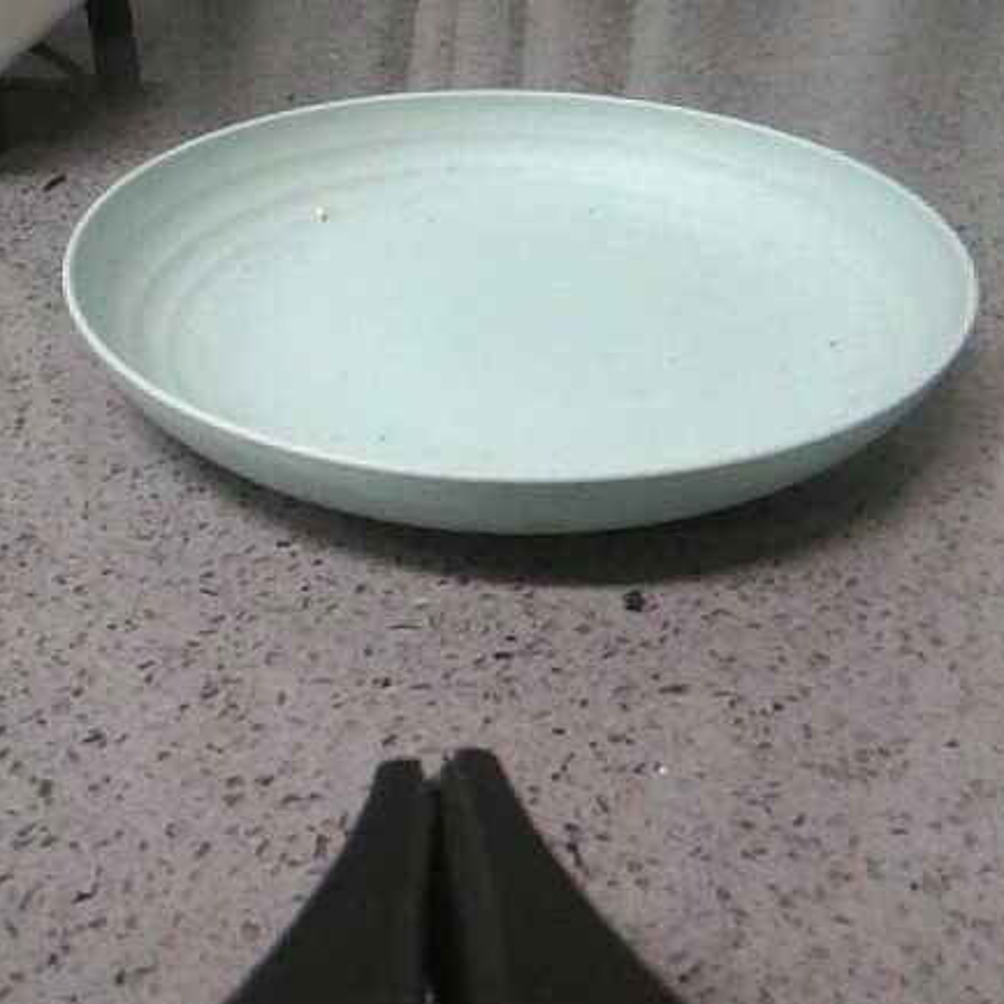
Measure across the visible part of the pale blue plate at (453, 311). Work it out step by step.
Physical size: about 18.3 cm
Edges: (73, 311), (975, 311)
Apparent size = 975 - 73 = 902 px
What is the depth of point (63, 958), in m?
0.15
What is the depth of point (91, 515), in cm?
22.1
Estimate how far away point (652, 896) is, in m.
0.15
